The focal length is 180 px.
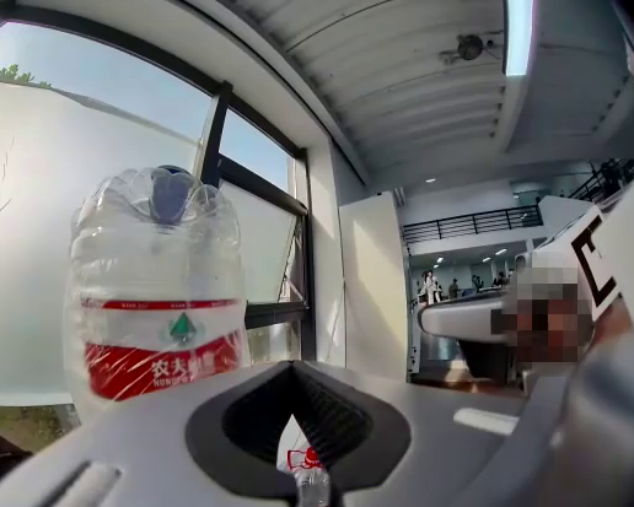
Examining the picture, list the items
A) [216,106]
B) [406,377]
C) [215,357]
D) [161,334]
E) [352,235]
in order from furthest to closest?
[352,235], [406,377], [216,106], [215,357], [161,334]

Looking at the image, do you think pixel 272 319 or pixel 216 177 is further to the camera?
pixel 272 319

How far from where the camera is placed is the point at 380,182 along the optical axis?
8.477ft

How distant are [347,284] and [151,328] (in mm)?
1249

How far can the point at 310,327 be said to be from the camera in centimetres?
136.7

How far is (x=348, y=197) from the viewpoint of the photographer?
178.0 cm

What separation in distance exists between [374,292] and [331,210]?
0.71m

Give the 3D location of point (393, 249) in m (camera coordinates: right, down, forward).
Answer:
(0.494, -0.028, 1.173)

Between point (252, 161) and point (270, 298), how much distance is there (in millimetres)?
1005

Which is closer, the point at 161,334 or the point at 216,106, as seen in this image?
the point at 161,334

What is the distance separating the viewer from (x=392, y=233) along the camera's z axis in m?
1.19

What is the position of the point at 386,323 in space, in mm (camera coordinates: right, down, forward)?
(450, 437, 1111)

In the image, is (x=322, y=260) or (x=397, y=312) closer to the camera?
(x=397, y=312)

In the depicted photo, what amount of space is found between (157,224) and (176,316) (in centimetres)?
9.3

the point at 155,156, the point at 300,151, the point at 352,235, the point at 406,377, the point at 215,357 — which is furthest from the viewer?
the point at 300,151

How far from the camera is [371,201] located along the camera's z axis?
130.5cm

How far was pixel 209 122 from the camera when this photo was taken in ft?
2.72

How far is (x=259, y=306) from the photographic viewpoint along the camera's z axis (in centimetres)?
95.5

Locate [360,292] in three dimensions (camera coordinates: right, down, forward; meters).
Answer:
(0.299, 0.264, 1.238)

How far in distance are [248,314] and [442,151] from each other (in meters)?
2.91

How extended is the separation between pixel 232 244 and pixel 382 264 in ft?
3.63

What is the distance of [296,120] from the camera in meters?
1.39

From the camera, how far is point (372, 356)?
3.622 feet
